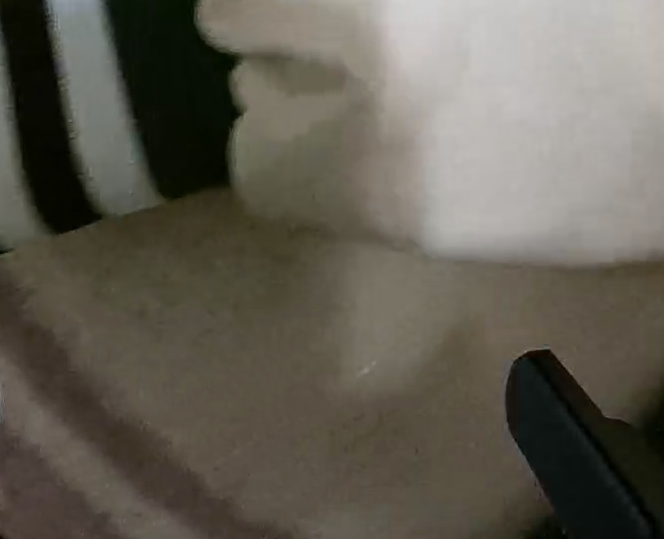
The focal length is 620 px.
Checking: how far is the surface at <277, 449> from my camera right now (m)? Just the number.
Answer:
0.158
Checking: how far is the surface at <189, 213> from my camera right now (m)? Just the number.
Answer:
0.140
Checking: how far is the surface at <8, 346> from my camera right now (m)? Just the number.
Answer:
0.142
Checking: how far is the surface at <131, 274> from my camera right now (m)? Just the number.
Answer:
0.142
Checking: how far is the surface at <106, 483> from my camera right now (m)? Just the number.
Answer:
0.155
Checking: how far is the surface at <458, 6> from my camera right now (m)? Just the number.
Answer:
0.116
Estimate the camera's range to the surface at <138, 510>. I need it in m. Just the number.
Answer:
0.158
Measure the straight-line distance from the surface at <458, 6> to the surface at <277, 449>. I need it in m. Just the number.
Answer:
0.117
